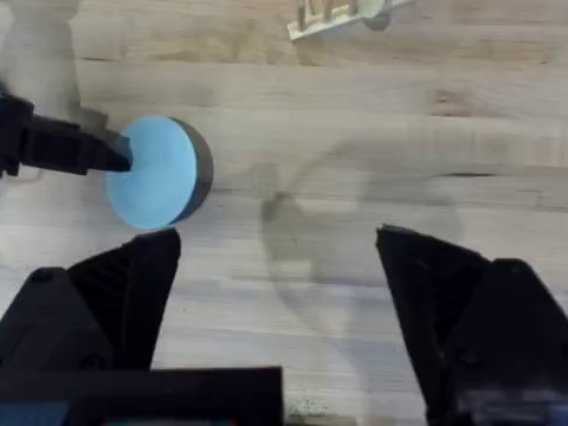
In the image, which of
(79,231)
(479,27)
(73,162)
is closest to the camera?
(73,162)

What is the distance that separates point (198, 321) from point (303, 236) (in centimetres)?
14.6

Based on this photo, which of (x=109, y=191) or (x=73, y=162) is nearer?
(x=73, y=162)

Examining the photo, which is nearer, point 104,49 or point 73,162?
point 73,162

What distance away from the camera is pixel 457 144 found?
44.0 centimetres

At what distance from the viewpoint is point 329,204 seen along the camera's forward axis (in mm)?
450

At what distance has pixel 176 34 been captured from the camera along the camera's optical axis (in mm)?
444

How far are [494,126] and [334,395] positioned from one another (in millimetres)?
324

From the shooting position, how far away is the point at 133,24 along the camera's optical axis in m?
0.445

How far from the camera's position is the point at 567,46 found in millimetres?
428

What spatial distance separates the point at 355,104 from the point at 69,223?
330 mm

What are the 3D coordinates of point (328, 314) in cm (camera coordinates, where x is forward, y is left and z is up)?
(45.9, -4.6, -10.7)

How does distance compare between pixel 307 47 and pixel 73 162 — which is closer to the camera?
pixel 73 162

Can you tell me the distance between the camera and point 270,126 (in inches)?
17.59

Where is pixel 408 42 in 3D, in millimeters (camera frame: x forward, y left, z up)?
(434, -125, 172)

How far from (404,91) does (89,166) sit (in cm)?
31.3

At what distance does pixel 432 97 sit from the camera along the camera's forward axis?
437 millimetres

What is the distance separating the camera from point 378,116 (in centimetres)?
44.1

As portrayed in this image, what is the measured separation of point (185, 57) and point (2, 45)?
0.199 meters

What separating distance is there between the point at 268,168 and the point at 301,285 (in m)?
0.128

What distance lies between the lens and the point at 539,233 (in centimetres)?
44.3

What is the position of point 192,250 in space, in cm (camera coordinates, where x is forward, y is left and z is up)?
(46.0, 9.8, -4.0)

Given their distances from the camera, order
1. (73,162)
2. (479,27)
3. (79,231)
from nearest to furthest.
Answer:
(73,162), (479,27), (79,231)
